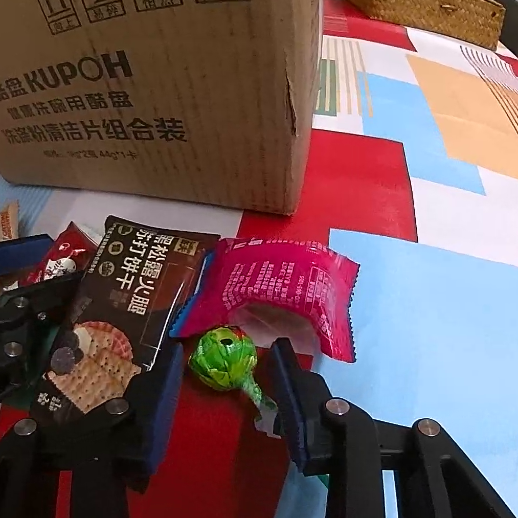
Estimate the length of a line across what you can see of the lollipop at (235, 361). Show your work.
True size ≈ 2.3 cm
Endpoints: (223, 392), (247, 335)
Size in the image = √((247 − 223)² + (392 − 335)²) = 62 px
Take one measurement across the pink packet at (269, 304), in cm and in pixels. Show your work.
True size ≈ 4.5 cm
Endpoints: (264, 344), (279, 239)
Size in the image = √((279 − 264)² + (344 − 239)²) = 106 px
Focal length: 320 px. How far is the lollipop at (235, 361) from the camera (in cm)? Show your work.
Distance from the camera = focal length × true size / size in the image = 320 × 2.3 / 62 = 11.9 cm
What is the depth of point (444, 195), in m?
0.157
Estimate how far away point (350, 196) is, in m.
0.165
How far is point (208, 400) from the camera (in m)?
0.123
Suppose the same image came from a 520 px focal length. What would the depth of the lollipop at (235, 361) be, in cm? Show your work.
Distance from the camera = focal length × true size / size in the image = 520 × 2.3 / 62 = 19.3 cm
